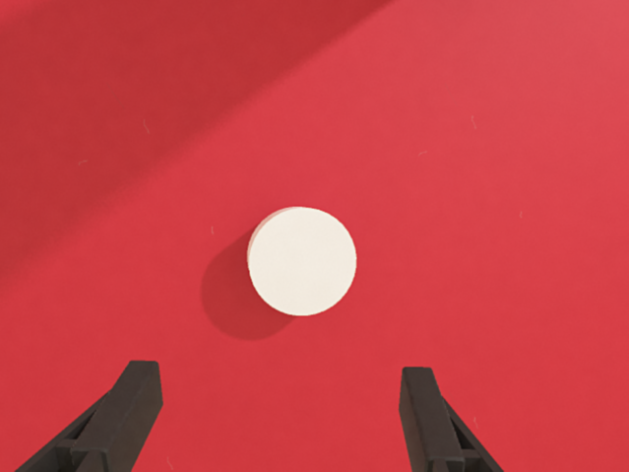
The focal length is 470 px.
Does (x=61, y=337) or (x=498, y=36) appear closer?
(x=61, y=337)

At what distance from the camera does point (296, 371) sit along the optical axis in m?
0.228

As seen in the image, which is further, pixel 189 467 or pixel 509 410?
pixel 509 410

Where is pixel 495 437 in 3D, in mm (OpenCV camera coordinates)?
(96, 107, 251)

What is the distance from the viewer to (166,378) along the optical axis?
0.218 meters

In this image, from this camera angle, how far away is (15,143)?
0.651ft

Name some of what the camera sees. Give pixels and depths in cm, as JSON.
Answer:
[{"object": "cylinder", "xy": [301, 260], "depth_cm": 20.2}]

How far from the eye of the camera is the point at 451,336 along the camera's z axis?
241 mm

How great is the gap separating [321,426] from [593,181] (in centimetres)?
18.9

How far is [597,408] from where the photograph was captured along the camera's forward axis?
260 mm

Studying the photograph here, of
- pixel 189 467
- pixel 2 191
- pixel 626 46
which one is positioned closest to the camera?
pixel 2 191

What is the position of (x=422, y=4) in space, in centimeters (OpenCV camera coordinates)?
(5.2, -11.0, 22.4)

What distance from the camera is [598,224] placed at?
0.251 m

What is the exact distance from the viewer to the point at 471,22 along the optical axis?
229 mm

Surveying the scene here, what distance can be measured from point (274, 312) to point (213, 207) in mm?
57

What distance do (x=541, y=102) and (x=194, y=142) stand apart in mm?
174

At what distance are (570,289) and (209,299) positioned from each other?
188 millimetres

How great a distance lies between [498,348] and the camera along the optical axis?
247mm
